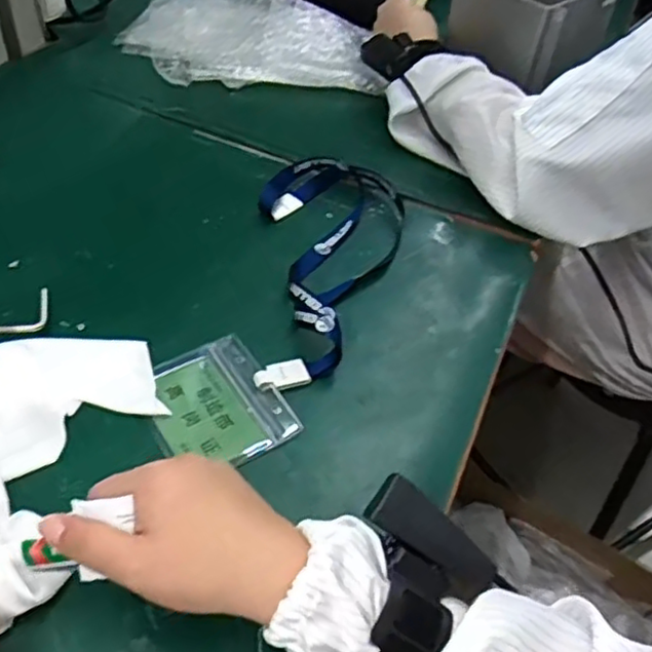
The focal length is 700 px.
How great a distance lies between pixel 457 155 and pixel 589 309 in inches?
10.78

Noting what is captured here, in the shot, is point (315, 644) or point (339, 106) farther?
point (339, 106)

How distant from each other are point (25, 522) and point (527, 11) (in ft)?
2.139

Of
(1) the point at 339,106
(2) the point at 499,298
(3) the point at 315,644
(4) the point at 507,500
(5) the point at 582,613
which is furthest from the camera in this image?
(4) the point at 507,500

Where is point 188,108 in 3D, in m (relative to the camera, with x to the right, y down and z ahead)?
(-0.140, -0.222, 0.711)

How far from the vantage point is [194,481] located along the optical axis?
33.9 cm

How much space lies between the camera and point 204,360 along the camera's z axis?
49.2cm

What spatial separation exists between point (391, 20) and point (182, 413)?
53.4 cm

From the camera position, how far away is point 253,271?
0.550 m

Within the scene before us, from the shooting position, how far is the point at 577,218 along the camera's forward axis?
0.621 m

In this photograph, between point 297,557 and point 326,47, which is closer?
point 297,557

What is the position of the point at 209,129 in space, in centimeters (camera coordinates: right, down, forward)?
(-11.4, -19.3, 68.8)

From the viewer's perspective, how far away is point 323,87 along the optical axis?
74.6 cm

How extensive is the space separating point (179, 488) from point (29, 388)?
0.176 m

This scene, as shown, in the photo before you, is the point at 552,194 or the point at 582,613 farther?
the point at 552,194

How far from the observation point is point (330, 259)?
57.5 cm

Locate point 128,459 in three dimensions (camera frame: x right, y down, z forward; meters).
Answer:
(-0.125, 0.084, 0.438)

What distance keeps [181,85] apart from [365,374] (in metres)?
0.413

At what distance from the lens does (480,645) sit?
1.027 ft

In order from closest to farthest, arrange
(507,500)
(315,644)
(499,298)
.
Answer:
(315,644) < (499,298) < (507,500)

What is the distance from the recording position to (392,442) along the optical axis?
1.503 feet

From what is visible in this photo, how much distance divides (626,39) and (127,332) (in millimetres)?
459

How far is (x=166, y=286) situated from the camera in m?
0.542
